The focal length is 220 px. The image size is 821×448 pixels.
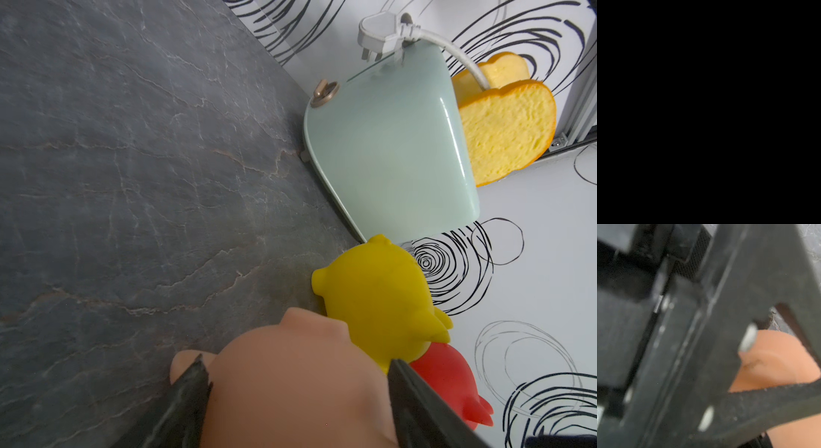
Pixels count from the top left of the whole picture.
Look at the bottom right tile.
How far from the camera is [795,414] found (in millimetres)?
74

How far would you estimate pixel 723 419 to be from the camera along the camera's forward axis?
62mm

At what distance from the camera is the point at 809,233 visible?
8.77 inches
